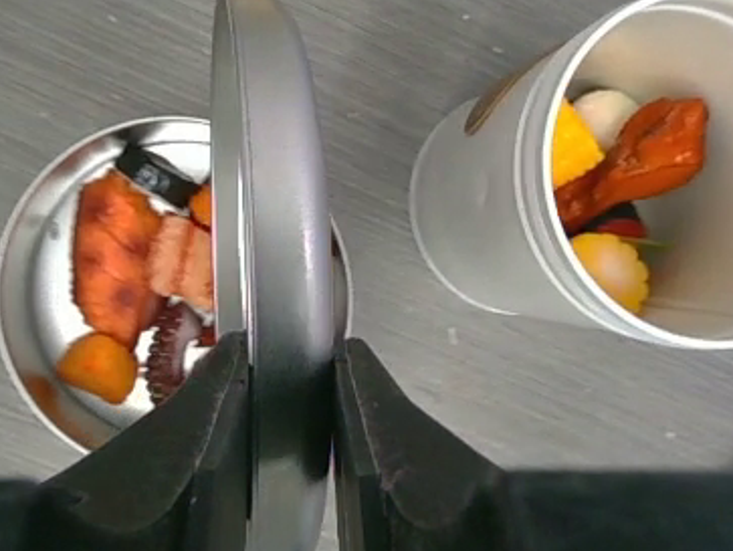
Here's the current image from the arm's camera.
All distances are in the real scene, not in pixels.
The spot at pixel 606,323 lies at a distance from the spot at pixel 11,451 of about 10.1 inches.
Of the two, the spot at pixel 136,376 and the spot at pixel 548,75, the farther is the spot at pixel 136,376.
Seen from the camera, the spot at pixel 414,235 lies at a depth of 14.6 inches.
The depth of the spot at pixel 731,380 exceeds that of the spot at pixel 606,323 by 6.4 inches.
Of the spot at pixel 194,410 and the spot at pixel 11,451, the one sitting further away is the spot at pixel 11,451.
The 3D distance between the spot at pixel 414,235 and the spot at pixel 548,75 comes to 5.7 inches.
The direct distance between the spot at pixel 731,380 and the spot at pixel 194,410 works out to 14.3 inches.
